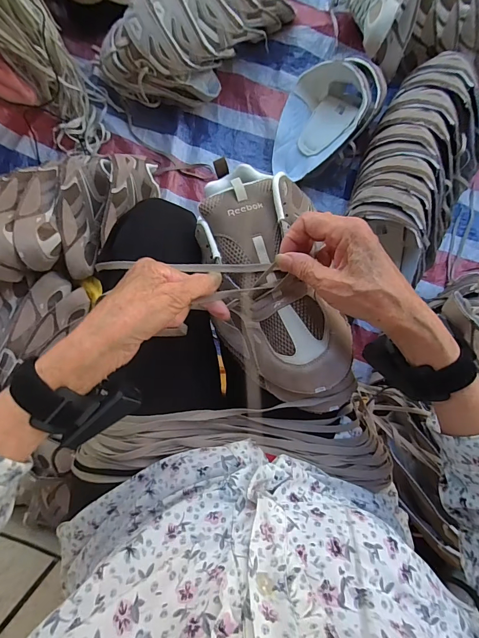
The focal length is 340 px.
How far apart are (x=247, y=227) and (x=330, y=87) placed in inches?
24.84

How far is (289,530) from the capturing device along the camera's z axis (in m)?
0.246

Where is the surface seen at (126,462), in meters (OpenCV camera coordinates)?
(-0.116, 0.147, 0.350)

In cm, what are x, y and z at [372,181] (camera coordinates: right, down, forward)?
(27.4, -28.3, 70.2)

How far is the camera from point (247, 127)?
84.7cm

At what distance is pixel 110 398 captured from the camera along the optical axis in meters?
0.282

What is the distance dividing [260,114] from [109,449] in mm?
827

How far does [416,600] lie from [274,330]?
22.9 centimetres

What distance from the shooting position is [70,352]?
239 millimetres

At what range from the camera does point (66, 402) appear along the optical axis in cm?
24.1

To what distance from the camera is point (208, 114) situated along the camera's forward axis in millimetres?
849

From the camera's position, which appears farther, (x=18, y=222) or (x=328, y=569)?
(x=18, y=222)

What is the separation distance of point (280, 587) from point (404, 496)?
1.781 feet

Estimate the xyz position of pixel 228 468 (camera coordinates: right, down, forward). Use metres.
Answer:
(-0.010, 0.140, 0.320)

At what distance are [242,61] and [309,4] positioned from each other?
8.61 inches

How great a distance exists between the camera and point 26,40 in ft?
2.164

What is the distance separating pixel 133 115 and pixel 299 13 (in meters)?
0.489

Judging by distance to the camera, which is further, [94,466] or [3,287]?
[3,287]

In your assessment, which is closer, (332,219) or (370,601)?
(370,601)

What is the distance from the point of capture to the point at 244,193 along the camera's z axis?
351 mm

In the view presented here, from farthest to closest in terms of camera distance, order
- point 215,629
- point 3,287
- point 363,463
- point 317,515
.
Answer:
point 3,287
point 363,463
point 317,515
point 215,629

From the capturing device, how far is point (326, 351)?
0.322m

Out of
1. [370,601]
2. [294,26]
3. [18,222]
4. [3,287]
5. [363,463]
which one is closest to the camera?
[370,601]
